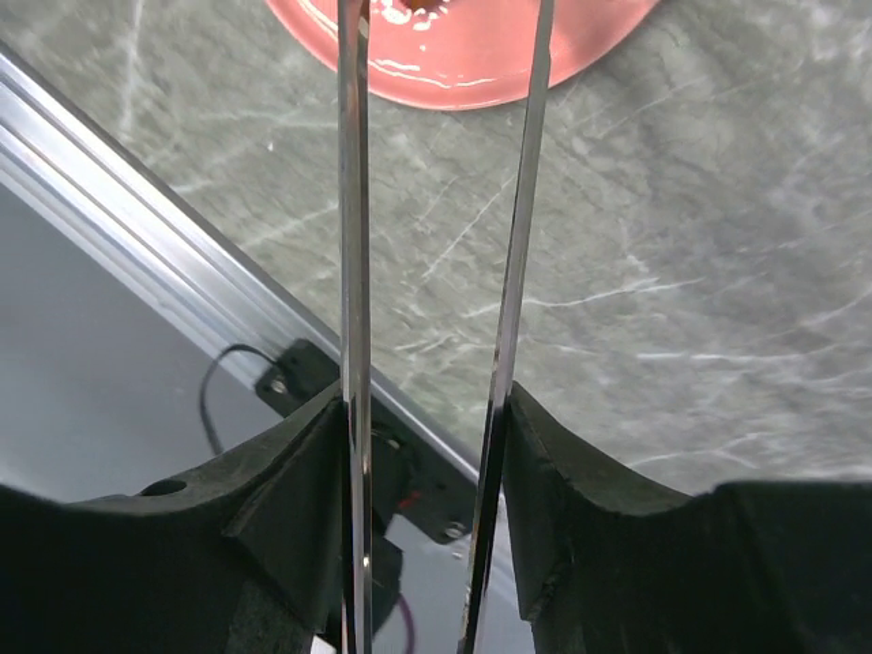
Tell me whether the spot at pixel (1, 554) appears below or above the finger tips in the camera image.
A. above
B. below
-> B
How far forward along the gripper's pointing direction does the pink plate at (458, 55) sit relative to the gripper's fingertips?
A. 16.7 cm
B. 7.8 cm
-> A
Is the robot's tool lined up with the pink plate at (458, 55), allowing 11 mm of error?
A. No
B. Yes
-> A
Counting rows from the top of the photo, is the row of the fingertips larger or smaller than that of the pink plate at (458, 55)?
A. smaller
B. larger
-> B
